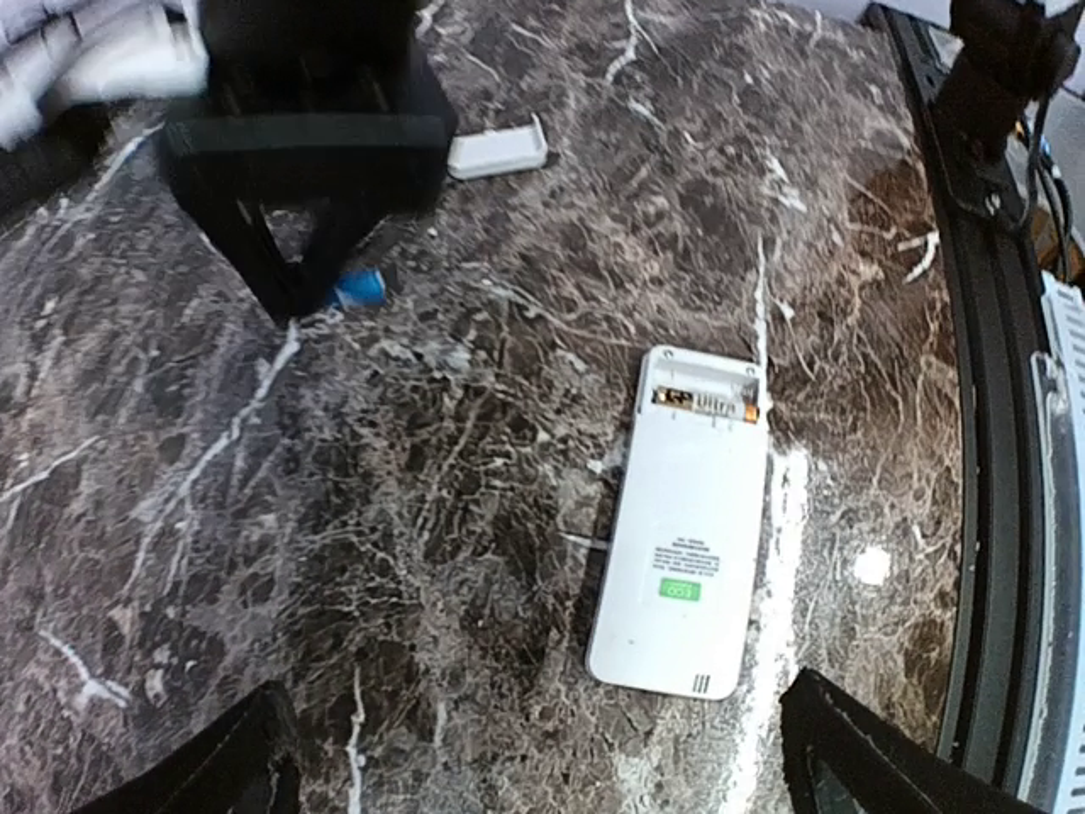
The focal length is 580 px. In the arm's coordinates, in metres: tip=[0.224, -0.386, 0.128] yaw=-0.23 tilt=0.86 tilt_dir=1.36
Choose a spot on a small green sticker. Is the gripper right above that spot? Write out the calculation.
Small green sticker: at (672, 589)
Going straight down, the gripper lands at: (549, 690)
Gap right in the image ≈ 0.044 m
Gap up in the image ≈ 0.034 m
Image right, in the arm's axes = (cos(yaw), sin(yaw)) = (cos(-0.23), sin(-0.23)) = (0.974, -0.228)
Image up, in the arm's axes = (-sin(yaw), cos(yaw)) = (0.228, 0.974)
Move = gap right × image right + gap up × image up = 0.044 × (0.974, -0.228) + 0.034 × (0.228, 0.974) = (0.051, 0.023) m
Target = tip + move = (0.224, -0.386) + (0.051, 0.023) = (0.275, -0.363) m
Length of the move = √(0.051² + 0.023²) = 0.056 m
Lined up (within 0.02 m)? 0.056 ≥ 0.02, so no
